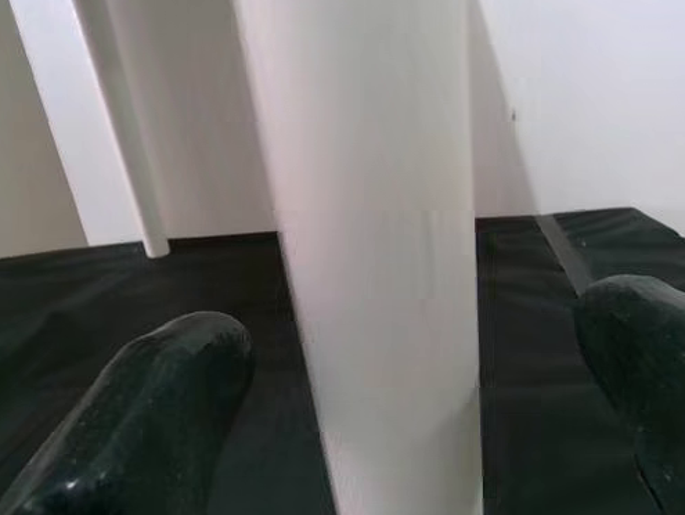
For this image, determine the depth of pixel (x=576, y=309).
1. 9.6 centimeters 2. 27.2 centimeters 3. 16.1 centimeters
1. 9.6 centimeters
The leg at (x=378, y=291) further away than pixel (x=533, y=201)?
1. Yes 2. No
2. No
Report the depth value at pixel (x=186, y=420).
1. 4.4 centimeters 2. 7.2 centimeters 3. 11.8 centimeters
2. 7.2 centimeters
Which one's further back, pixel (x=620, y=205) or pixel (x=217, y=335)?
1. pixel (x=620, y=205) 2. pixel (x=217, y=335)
1. pixel (x=620, y=205)
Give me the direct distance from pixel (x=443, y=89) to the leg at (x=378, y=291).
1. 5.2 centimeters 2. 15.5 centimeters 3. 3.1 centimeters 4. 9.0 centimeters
3. 3.1 centimeters
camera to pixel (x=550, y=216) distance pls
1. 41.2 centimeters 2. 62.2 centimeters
2. 62.2 centimeters
